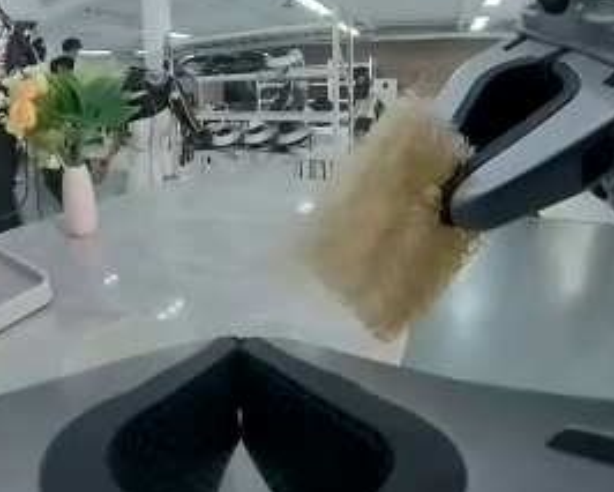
What depth would a depth sensor at the camera report for pixel (398, 51)? Round it. Answer: ~439 cm.
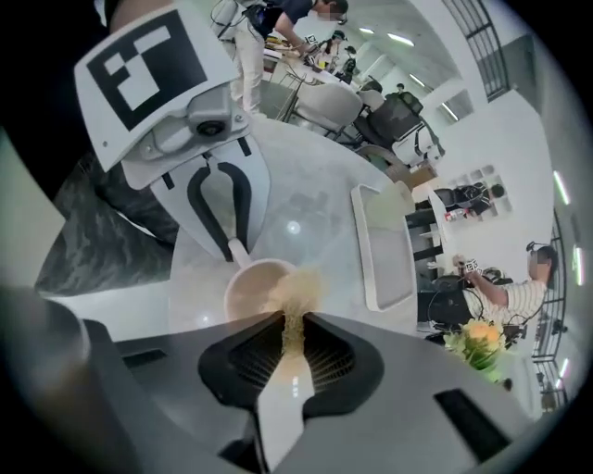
What depth would a depth sensor at the camera report for pixel (238, 247)? Round it. Answer: ~12 cm.
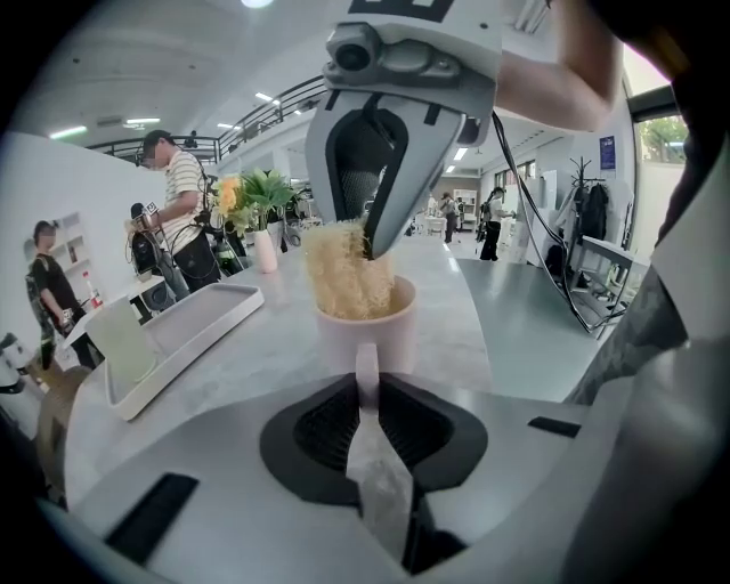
What depth would a depth sensor at the camera report for pixel (400, 188)? Round it. Answer: ~9 cm.
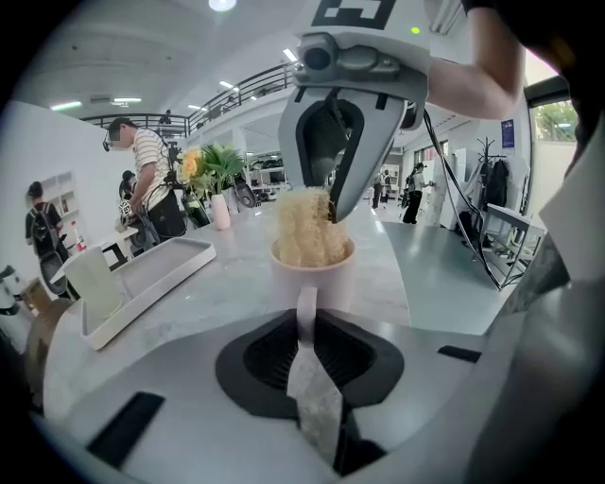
What depth would a depth sensor at the camera report for pixel (188, 257)? Round it. Answer: ~28 cm.
